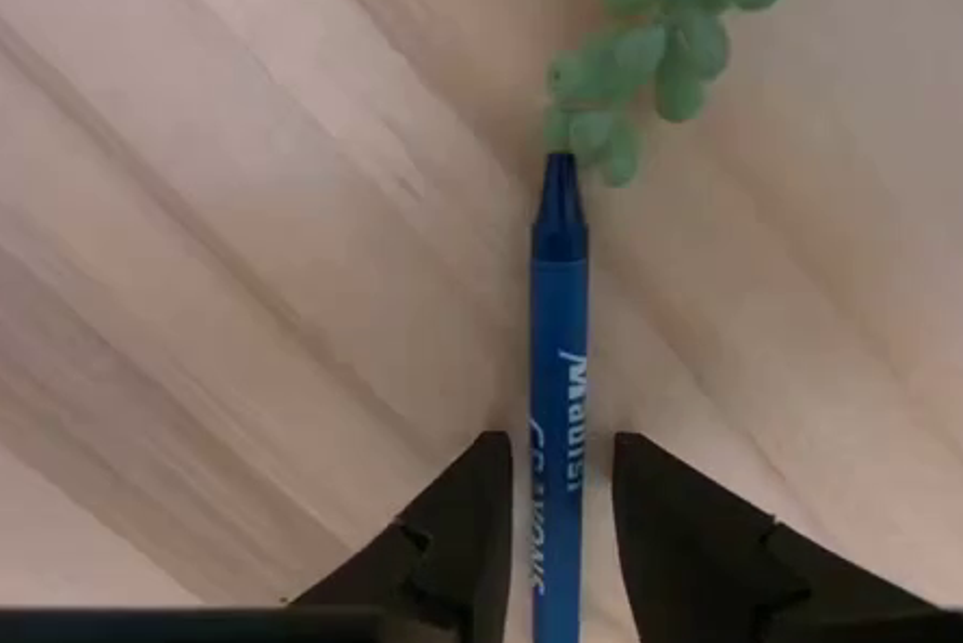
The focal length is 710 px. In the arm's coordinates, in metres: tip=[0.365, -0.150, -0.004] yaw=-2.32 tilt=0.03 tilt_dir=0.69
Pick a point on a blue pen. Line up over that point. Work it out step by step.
Blue pen: pixel (559, 414)
Spot straight below the gripper: (571, 459)
Gap right in the image ≈ -0.002 m
Gap up in the image ≈ 0.011 m
Image right, in the arm's axes = (cos(yaw), sin(yaw)) = (cos(-2.32), sin(-2.32)) = (-0.681, -0.732)
Image up, in the arm's axes = (-sin(yaw), cos(yaw)) = (0.732, -0.681)
Move = gap right * image right + gap up * image up = -0.002 * (-0.681, -0.732) + 0.011 * (0.732, -0.681) = (0.009, -0.006) m
Goal = tip + move = (0.365, -0.150) + (0.009, -0.006) = (0.374, -0.156) m
Length of the move = sqrt(0.009^2 + (-0.006)^2) = 0.011 m
Lined up to begin with (within 0.02 m)? 0.011 < 0.02, so yes
